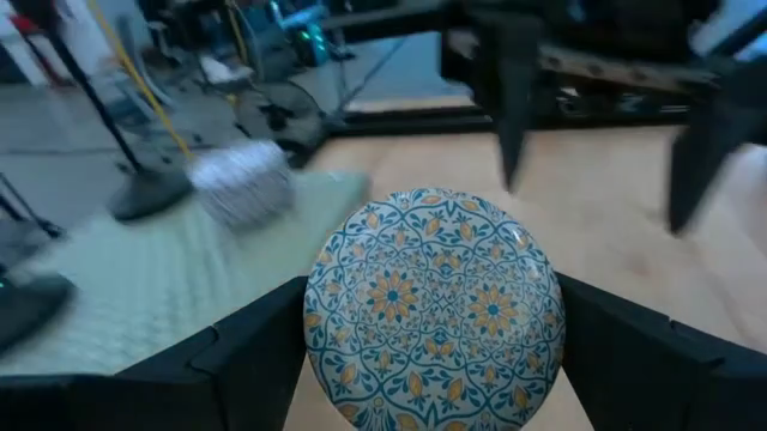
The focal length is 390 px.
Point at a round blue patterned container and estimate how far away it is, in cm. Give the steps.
Position in the image: (435, 310)
Edge pixels: (305, 310), (562, 310)
Size in the image = 562 - 305 = 257 px
True size ≈ 5.9 cm
Distance from the camera = focal length · true size / size in the image = 390 · 5.9 / 257 = 9.0 cm
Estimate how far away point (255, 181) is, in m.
0.24
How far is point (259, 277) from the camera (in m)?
0.21
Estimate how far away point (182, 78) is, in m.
4.37
